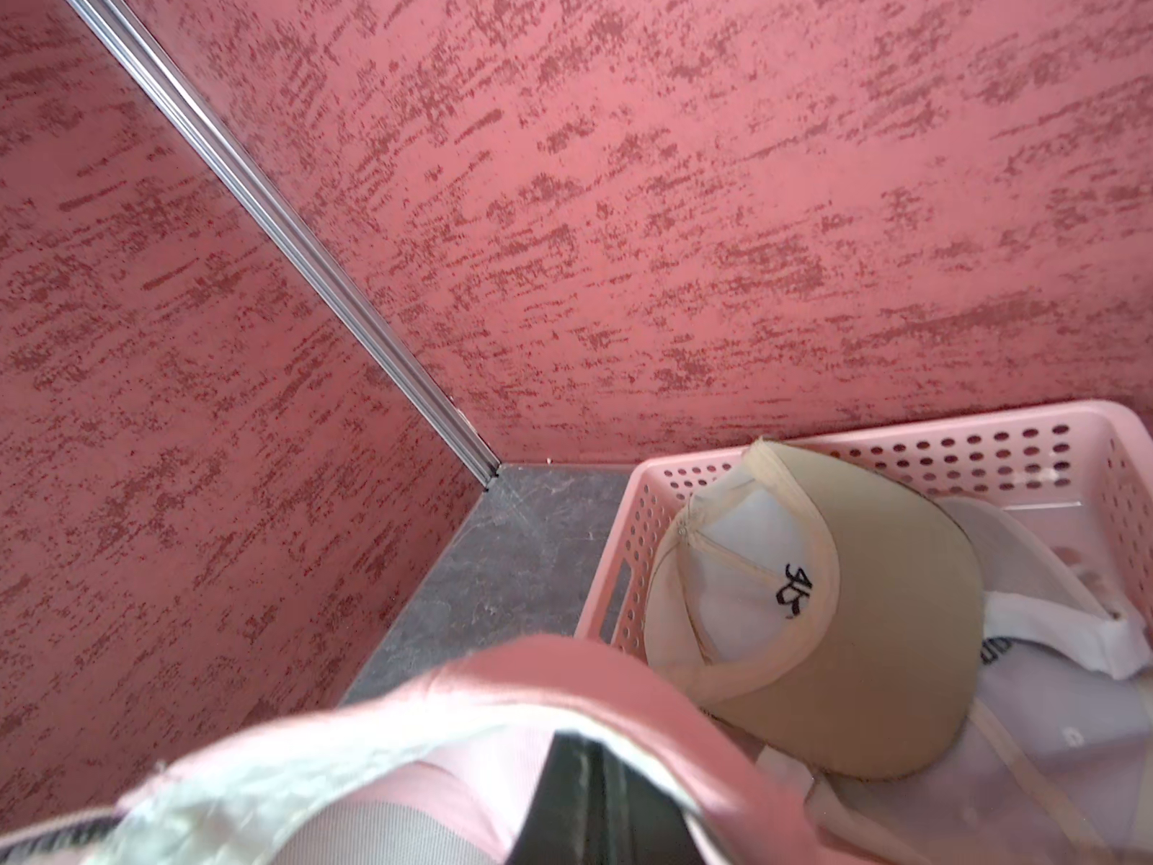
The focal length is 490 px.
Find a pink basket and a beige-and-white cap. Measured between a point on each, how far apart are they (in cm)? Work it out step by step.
Pink basket: at (1065, 463), depth ≈ 32.4 cm
Beige-and-white cap: at (816, 581), depth ≈ 34.7 cm
Gap in the image plane ≈ 17.6 cm
Depth gap = 34.7 - 32.4 = 2.3 cm
Distance = sqrt(gap in the image plane^2 + depth gap^2) = sqrt(17.6^2 + 2.3^2) = 17.7 cm
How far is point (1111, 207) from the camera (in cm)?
26.6
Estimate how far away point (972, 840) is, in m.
0.24
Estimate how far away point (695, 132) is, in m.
0.33
